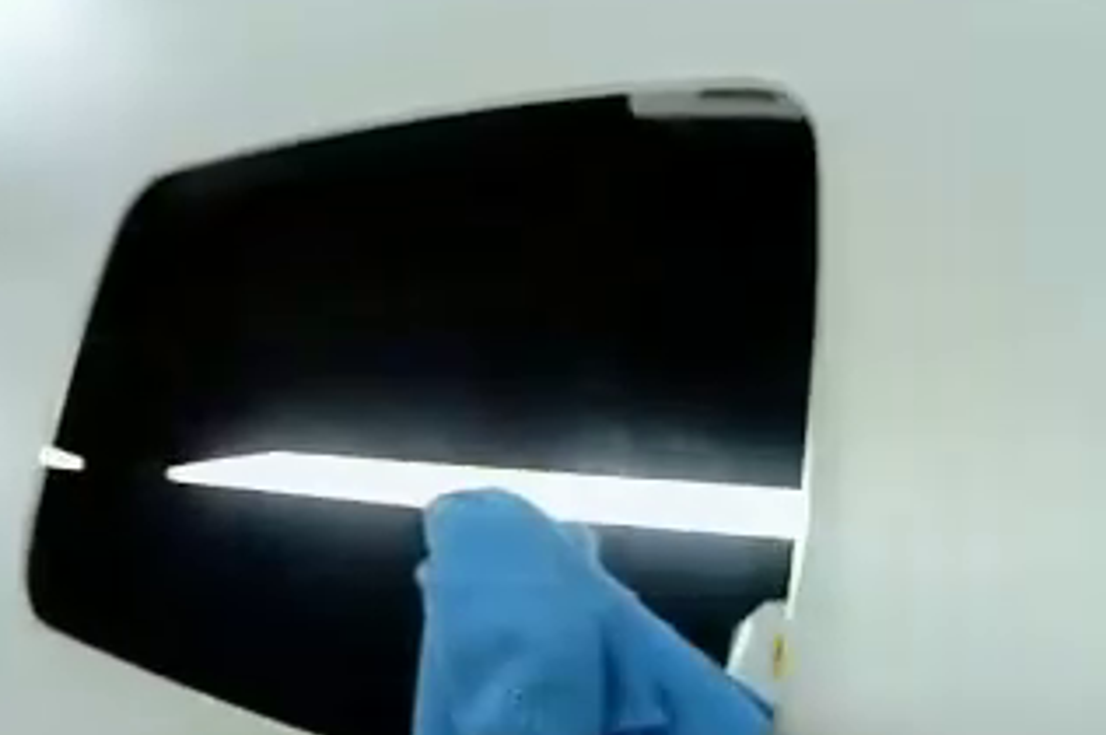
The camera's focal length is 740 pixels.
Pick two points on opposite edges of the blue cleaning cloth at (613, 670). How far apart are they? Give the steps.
Actual span ≈ 5.0 cm
Endpoints: (420, 661), (731, 677)
Span in pixels = sqrt((731 - 420)^2 + (677 - 661)^2) = 311 px
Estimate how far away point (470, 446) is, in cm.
15.3
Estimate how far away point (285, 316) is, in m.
0.185
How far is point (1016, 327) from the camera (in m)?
0.119
